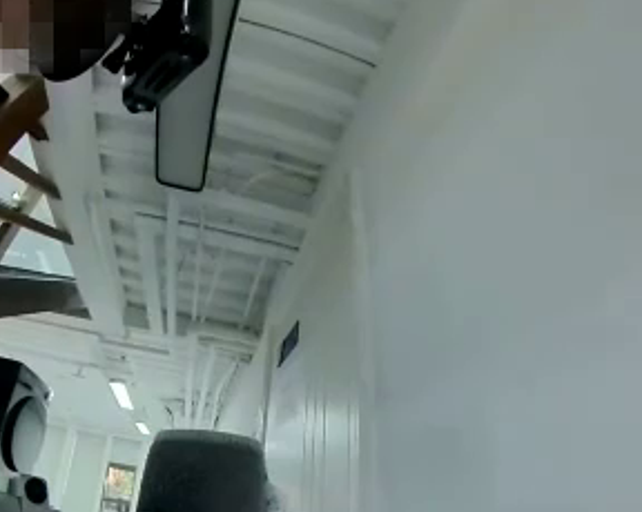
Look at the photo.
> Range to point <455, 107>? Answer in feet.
2.3 ft
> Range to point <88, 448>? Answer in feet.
15.2 ft
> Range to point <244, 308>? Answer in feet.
7.8 ft
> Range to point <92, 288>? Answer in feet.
6.5 ft
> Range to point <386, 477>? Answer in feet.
1.7 ft
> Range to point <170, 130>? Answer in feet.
3.8 ft
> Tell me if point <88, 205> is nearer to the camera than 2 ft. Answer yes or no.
no
